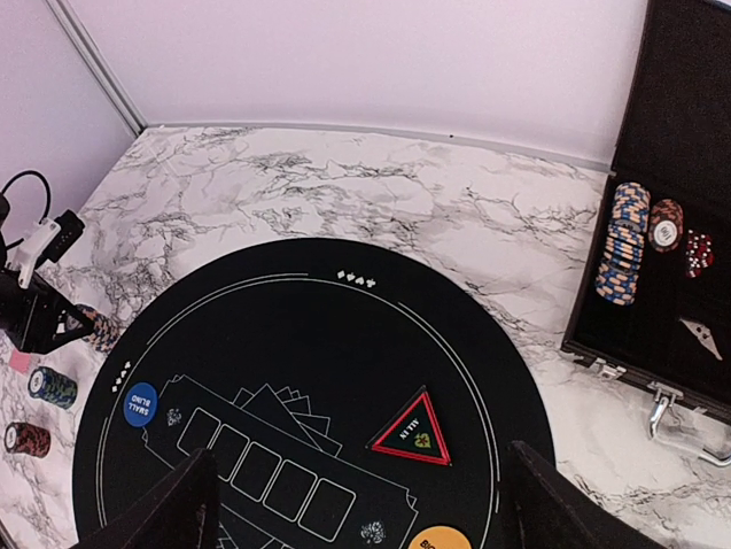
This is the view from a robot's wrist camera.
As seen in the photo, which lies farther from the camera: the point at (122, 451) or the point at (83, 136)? The point at (83, 136).
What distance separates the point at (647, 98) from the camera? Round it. 28 centimeters.
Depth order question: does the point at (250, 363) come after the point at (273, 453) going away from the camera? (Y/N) Y.
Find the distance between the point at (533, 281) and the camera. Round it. 35 centimeters.
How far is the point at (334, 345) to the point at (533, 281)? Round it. 19 centimeters.
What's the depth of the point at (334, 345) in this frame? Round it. 35 centimeters.
